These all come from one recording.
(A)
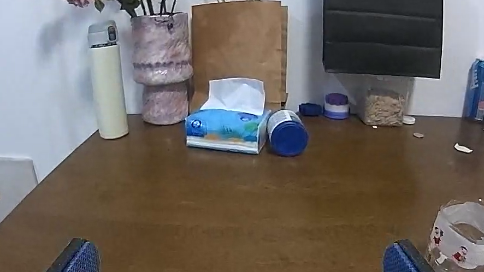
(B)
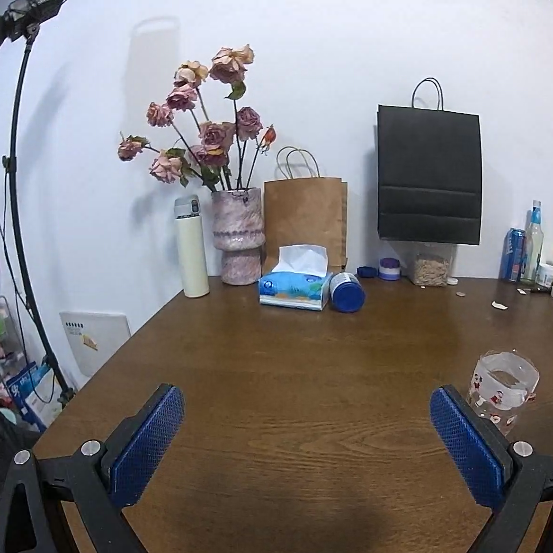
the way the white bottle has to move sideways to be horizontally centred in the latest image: right.
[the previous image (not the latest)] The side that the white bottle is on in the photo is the left.
